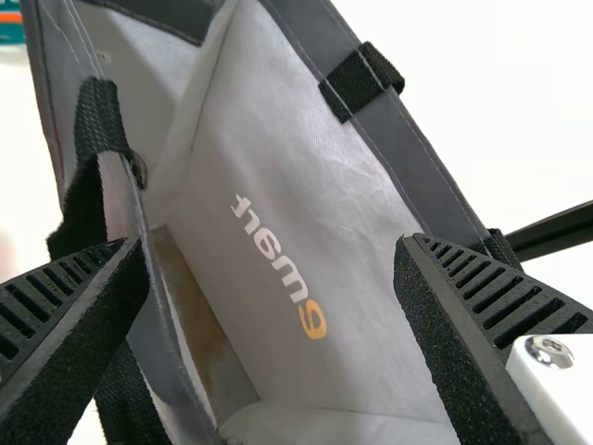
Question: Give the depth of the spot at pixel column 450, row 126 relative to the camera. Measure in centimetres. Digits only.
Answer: 50.0

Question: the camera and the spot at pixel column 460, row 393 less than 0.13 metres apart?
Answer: yes

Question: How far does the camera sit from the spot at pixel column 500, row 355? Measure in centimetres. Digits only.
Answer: 6.7

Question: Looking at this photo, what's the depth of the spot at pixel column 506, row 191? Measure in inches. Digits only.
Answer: 18.5

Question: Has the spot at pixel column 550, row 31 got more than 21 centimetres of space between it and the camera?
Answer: yes

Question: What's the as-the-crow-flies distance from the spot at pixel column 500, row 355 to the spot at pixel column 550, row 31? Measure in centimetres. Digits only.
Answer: 45.3

